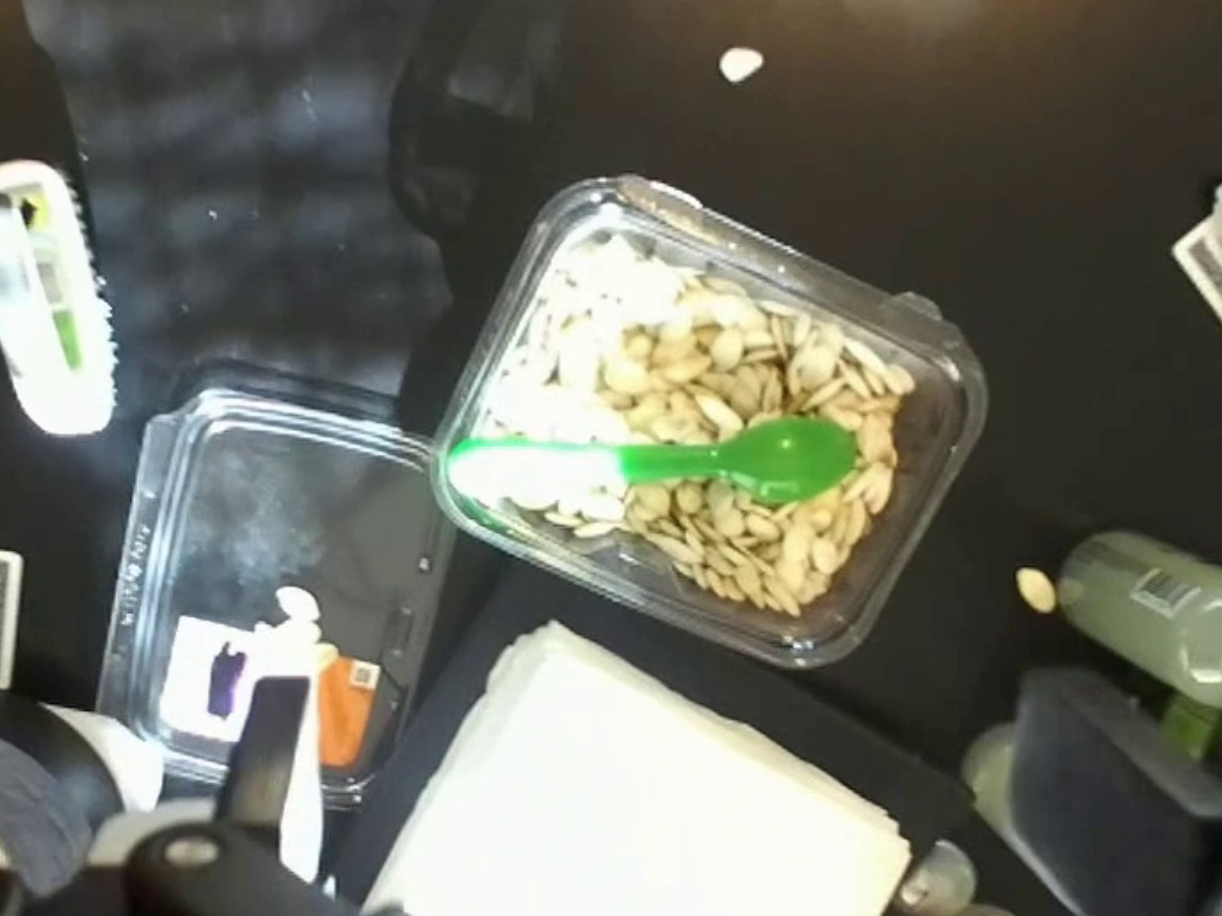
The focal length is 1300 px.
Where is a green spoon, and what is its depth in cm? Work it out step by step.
Pixel: (785, 461)
Endpoints: (452, 484), (856, 455)
Apparent size = √((856 − 452)² + (484 − 455)²) = 405 px
Physical size ≈ 15.5 cm
Distance from the camera = focal length × physical size / apparent size = 1300 × 15.5 / 405 = 49.8 cm
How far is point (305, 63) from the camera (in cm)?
52.4
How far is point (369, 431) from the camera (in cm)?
55.1
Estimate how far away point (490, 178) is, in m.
0.532
